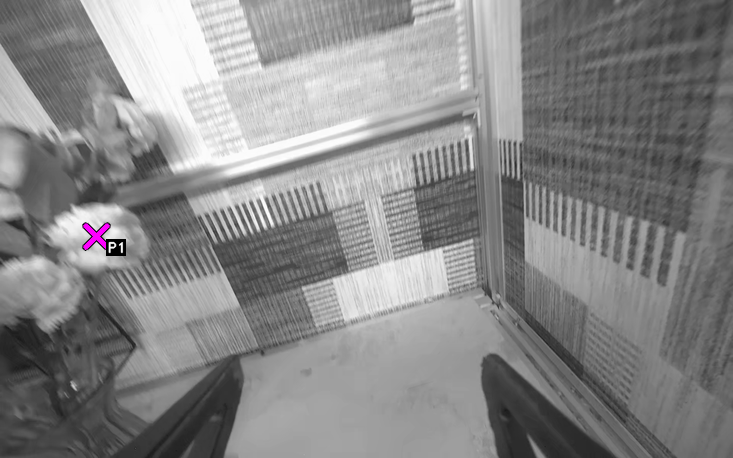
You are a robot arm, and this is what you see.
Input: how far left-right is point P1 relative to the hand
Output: left: 26.5 centimeters
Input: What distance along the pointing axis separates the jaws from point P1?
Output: around 15.9 centimeters
